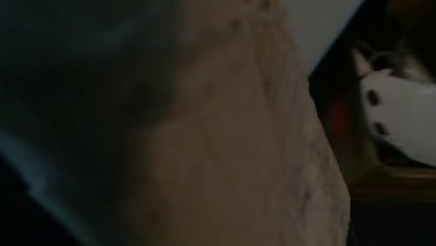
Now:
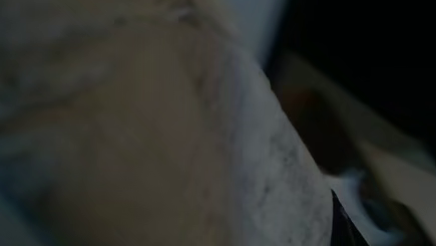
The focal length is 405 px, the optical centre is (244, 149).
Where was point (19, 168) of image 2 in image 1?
on the gripper
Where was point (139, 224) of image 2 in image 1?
on the gripper
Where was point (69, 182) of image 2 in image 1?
on the gripper
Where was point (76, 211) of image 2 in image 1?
on the gripper
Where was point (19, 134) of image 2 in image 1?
on the gripper
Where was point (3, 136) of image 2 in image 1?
on the gripper
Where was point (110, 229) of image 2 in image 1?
on the gripper
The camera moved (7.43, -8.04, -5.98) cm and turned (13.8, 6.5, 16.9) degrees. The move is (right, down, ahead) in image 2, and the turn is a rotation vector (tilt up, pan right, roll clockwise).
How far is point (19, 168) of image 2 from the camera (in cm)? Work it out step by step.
Match in image 1: it moves with the camera, so can't triangulate
Depth by eye ≈ 4.8 cm
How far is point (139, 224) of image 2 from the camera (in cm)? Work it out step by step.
Match in image 1: it moves with the camera, so can't triangulate
Depth by eye ≈ 5.2 cm
